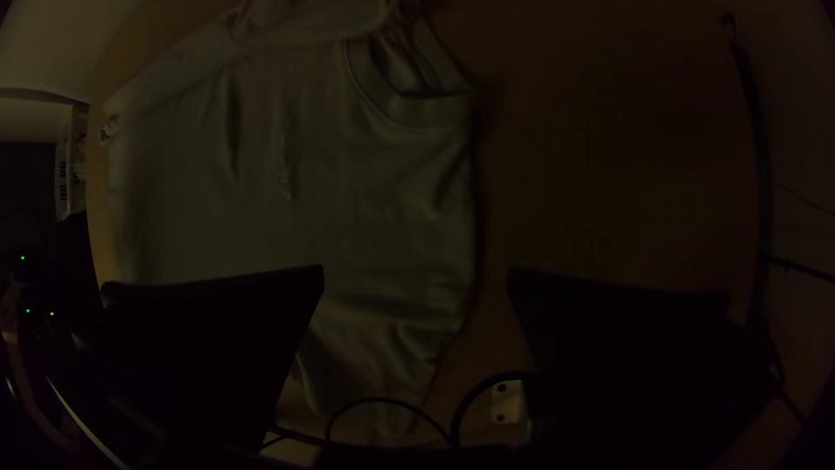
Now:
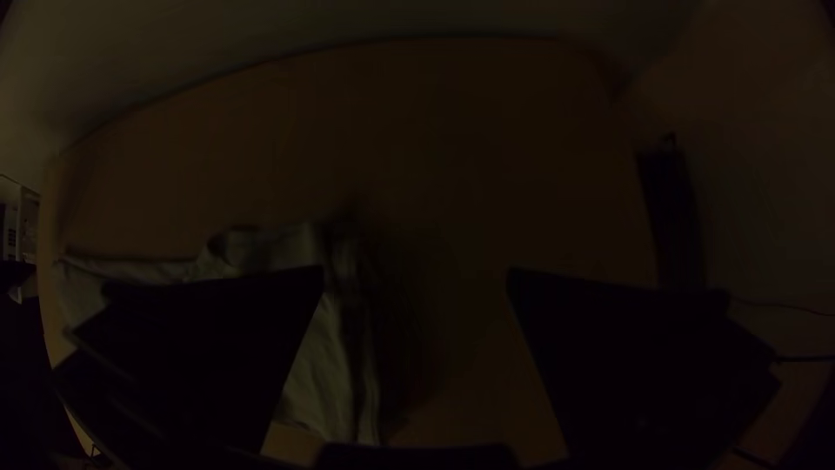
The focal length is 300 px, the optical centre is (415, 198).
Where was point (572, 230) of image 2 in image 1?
out of view
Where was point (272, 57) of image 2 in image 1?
out of view
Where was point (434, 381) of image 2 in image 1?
[497, 35]
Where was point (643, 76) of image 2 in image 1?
out of view
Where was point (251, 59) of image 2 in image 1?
out of view
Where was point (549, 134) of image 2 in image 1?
out of view
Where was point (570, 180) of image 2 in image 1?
out of view
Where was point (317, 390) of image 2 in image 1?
[360, 51]
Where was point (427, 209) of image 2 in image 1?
out of view
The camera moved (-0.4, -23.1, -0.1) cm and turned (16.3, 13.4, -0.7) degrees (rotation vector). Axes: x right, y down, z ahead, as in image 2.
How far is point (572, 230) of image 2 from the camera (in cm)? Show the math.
Same point in image 1: out of view, so can't triangulate
Estimated depth ≈ 27.3 cm
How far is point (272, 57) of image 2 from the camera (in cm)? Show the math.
Same point in image 1: out of view, so can't triangulate
Estimated depth ≈ 33.5 cm
